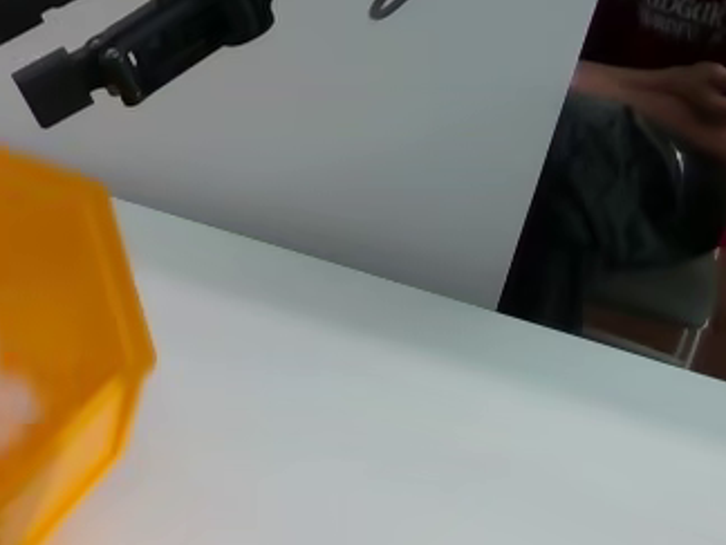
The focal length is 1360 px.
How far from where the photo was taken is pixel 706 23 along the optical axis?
1.923m

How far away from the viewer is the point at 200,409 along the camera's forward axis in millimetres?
605

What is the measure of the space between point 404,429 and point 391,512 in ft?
0.243

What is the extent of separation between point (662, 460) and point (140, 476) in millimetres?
273

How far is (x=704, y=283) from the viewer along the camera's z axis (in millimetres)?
2101

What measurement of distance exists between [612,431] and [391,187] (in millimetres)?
206

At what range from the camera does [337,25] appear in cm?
79.2

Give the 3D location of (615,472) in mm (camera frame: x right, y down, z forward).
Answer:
(116, 92, 665)

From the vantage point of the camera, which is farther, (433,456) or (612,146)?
(612,146)

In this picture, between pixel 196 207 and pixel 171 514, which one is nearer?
pixel 171 514

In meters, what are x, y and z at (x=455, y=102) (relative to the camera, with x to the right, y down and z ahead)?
(0.054, -0.100, 0.805)

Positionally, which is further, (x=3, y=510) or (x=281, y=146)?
(x=281, y=146)

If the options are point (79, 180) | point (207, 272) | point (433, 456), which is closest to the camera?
point (79, 180)

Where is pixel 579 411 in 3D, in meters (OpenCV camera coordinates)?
(0.108, 0.069, 0.714)

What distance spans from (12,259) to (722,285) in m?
2.262

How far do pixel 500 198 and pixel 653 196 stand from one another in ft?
3.617

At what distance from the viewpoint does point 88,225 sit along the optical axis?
18.96 inches

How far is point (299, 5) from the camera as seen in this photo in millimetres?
789

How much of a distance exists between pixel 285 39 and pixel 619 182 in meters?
1.077

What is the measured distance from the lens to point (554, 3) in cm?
78.2

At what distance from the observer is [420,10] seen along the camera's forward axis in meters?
0.787

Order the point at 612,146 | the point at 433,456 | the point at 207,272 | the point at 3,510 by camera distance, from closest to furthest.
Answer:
1. the point at 3,510
2. the point at 433,456
3. the point at 207,272
4. the point at 612,146

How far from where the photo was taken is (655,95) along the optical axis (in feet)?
6.035
